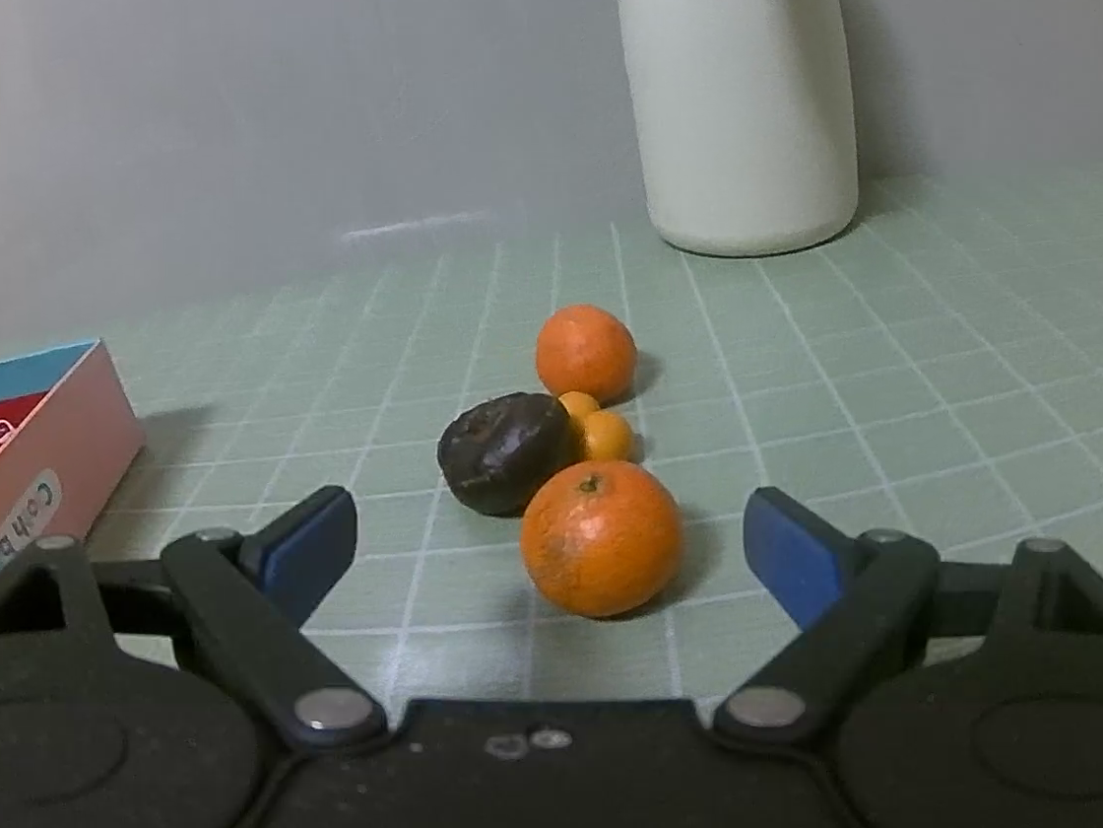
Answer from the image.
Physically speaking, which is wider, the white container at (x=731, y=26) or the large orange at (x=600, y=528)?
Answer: The white container
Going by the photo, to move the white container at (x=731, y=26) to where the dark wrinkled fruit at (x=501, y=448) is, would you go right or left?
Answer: Left
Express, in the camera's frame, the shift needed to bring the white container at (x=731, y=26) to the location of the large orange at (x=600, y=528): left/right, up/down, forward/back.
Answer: Left 8 centimeters, down 20 centimeters and back 16 centimeters
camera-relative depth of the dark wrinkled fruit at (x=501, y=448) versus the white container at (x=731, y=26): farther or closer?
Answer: Closer
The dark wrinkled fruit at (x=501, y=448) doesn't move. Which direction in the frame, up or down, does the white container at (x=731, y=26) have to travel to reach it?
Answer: Down
